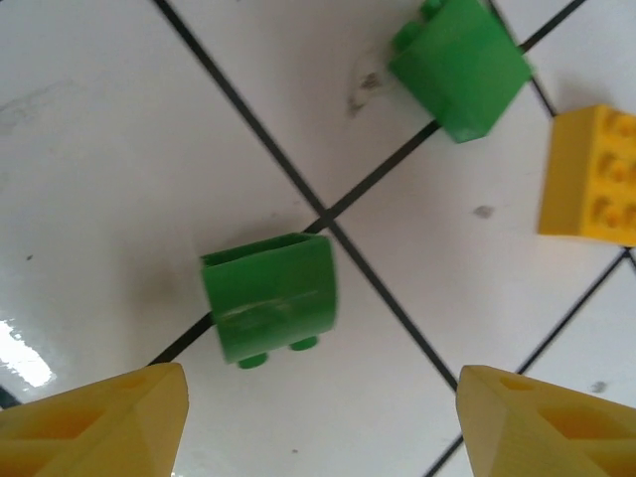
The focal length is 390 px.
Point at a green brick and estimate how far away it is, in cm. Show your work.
Pixel: (270, 298)
Edge pixels: (212, 315), (336, 283)
Size in the image = √((336 − 212)² + (315 − 283)²) = 128 px
Real size ≈ 3.1 cm
Distance = focal length × real size ÷ size in the image = 390 × 3.1 ÷ 128 = 9.4 cm
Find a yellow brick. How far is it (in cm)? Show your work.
Pixel: (591, 174)
Edge pixels: (586, 238), (603, 105)
Size in the image = √((603 − 586)² + (238 − 105)²) = 134 px
Real size ≈ 4.8 cm
Distance = focal length × real size ÷ size in the image = 390 × 4.8 ÷ 134 = 14.0 cm
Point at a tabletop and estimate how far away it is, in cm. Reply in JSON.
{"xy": [109, 149], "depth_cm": 10.8}
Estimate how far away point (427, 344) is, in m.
0.14
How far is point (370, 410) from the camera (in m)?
0.14
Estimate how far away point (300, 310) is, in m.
0.10
